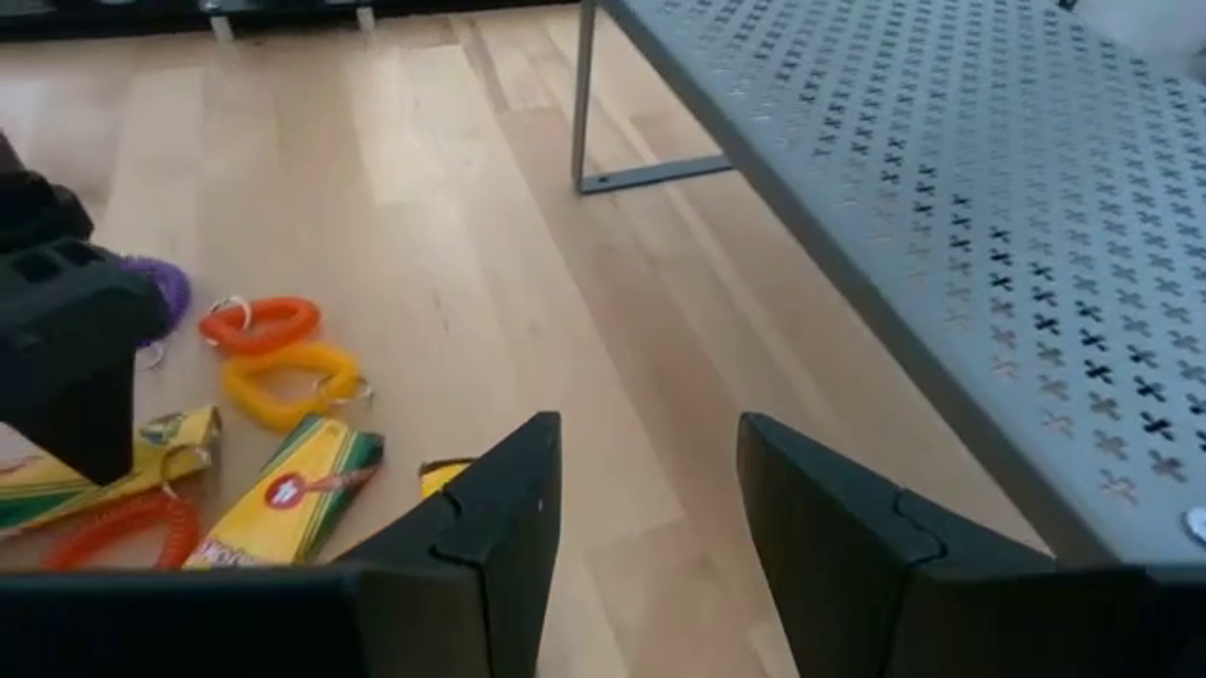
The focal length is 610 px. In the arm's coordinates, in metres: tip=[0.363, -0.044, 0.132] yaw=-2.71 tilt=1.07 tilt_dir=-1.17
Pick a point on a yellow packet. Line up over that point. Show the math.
Yellow packet: at (277, 524)
Where the gripper would land: (601, 652)
Offset right in the image ≈ -0.122 m
Offset up in the image ≈ 0.036 m
Image right, in the arm's axes = (cos(yaw), sin(yaw)) = (cos(-2.71), sin(-2.71)) = (-0.908, -0.418)
Image up, in the arm's axes = (-sin(yaw), cos(yaw)) = (0.418, -0.908)
Move = offset right × image right + offset up × image up = -0.122 × (-0.908, -0.418) + 0.036 × (0.418, -0.908) = (0.126, 0.018) m
Goal = tip + move = (0.363, -0.044) + (0.126, 0.018) = (0.489, -0.026) m
Length of the move = √(0.126² + 0.018²) = 0.127 m
Already lined up (within 0.02 m)? 0.127 ≥ 0.02, so no
